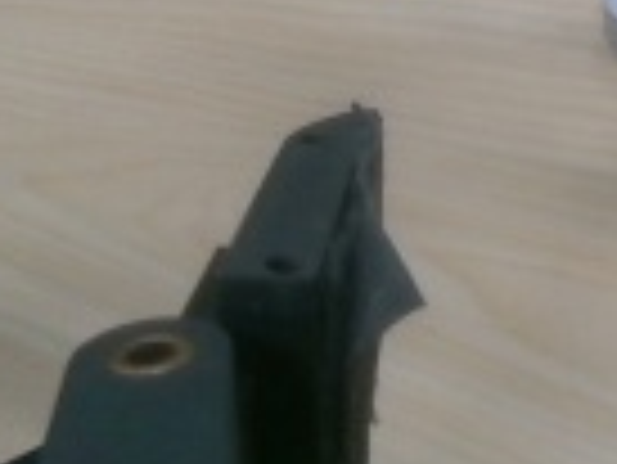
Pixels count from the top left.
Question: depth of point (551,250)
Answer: Approximately 25.7 centimetres.

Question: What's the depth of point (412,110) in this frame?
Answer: Approximately 31.8 centimetres.

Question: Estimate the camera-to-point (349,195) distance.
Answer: Approximately 8.9 centimetres.

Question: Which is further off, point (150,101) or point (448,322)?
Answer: Point (150,101).

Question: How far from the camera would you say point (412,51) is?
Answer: Approximately 34.1 centimetres.

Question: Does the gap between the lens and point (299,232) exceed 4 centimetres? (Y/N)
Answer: Y.

